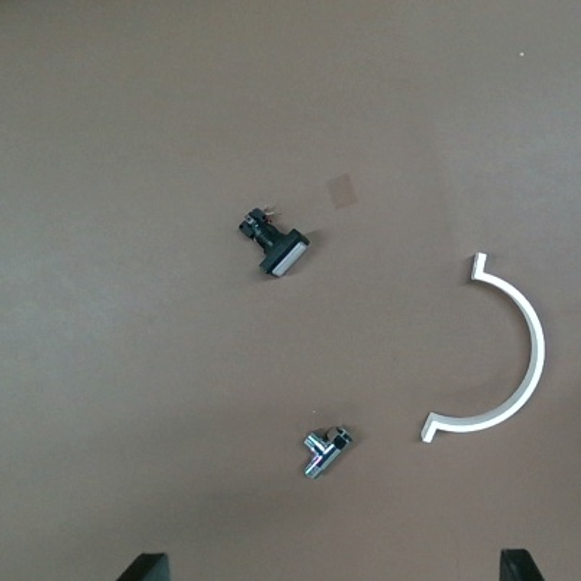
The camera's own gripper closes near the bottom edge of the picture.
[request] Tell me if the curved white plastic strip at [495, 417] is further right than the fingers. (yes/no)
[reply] yes
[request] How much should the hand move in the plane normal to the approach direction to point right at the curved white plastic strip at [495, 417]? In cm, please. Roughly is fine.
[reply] The gripper should go 13 centimeters to the right and 4 centimeters down.
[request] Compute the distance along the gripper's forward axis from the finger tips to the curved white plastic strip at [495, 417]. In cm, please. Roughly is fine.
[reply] That'd be 39 centimeters.
